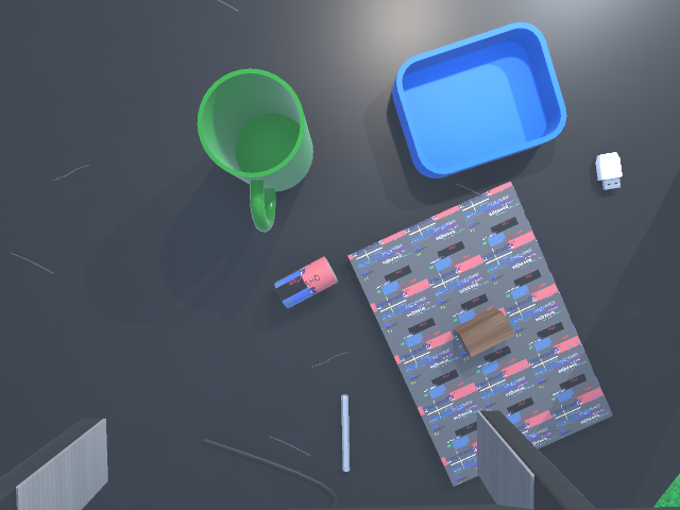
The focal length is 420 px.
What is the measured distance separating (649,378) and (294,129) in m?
0.399

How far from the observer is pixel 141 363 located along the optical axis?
38.7cm

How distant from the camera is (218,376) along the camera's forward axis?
1.274 ft

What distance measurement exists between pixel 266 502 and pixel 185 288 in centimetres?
21.4

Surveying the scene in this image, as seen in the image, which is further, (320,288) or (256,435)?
(256,435)

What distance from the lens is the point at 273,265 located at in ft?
1.258

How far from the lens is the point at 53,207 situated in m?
0.380

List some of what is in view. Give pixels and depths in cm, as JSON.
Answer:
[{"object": "book", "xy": [460, 287], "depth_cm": 37.6}, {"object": "tray", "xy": [478, 100], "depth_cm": 37.4}, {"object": "battery", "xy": [305, 283], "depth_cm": 35.8}, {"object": "block", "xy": [483, 332], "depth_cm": 35.7}, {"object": "mug", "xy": [256, 136], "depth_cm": 37.4}, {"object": "plug", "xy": [609, 170], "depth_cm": 37.1}]

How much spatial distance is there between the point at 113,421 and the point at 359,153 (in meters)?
0.336

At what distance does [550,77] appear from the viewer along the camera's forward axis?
13.76 inches

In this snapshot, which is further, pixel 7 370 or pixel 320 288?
pixel 7 370

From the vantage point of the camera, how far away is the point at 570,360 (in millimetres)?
379

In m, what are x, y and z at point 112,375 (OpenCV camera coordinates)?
(-0.210, 0.111, 0.388)

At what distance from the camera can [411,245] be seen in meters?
0.374

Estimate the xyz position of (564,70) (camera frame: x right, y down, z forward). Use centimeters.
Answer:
(20.1, -16.5, 37.6)

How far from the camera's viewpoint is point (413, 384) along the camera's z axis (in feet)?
1.246

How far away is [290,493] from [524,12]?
19.20 inches
